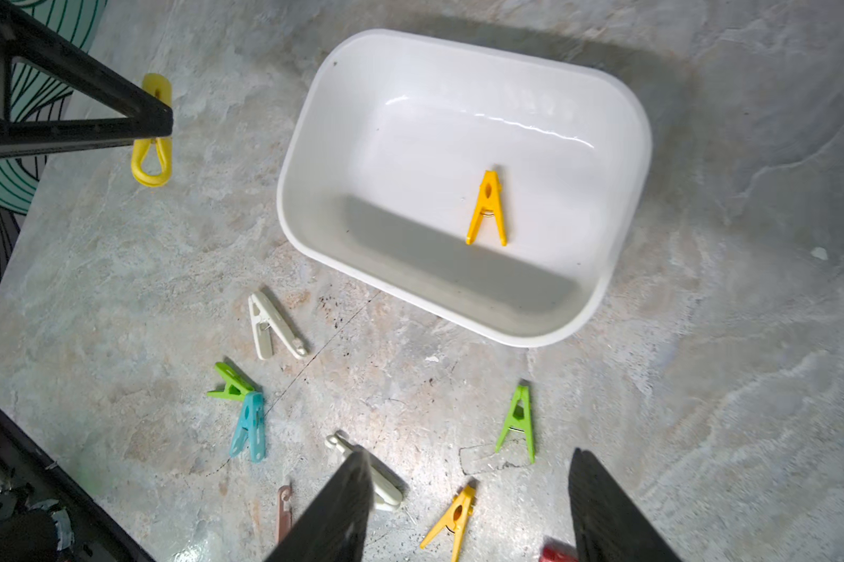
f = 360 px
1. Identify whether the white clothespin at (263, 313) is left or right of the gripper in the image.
Should be left.
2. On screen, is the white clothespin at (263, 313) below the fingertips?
No.
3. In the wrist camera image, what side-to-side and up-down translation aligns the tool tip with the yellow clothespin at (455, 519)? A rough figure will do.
Shift it 7mm to the left and 187mm down.
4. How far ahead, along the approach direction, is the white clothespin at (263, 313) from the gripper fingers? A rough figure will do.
About 208mm along the axis.
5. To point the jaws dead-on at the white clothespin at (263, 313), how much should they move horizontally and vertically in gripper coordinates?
Move 181mm to the left and 90mm down.
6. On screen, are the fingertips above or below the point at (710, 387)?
The fingertips appear below the point at (710, 387) in the frame.
